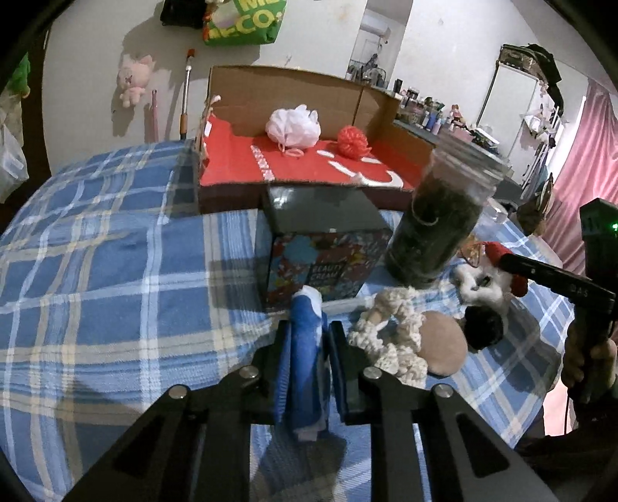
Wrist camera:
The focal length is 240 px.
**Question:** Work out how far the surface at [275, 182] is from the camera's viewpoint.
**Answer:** About 18.1 cm.

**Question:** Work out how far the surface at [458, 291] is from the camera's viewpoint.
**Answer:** About 19.6 cm.

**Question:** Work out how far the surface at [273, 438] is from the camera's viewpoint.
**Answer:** About 9.1 cm.

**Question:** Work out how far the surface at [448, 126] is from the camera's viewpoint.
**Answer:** About 109.9 cm.

